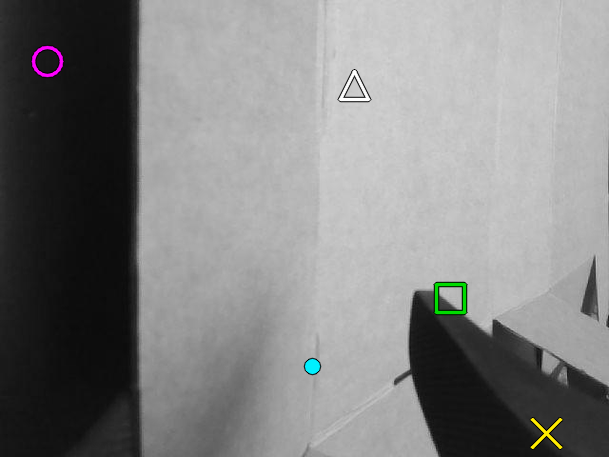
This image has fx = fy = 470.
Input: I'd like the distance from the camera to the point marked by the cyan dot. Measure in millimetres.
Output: 175 millimeters
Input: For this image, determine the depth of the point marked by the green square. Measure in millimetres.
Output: 264 millimeters
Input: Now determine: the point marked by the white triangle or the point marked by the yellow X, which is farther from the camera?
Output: the point marked by the white triangle
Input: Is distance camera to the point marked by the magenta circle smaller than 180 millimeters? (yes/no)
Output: yes
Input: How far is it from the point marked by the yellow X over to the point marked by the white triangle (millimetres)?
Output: 149 millimeters
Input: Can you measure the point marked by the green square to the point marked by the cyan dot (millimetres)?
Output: 120 millimeters
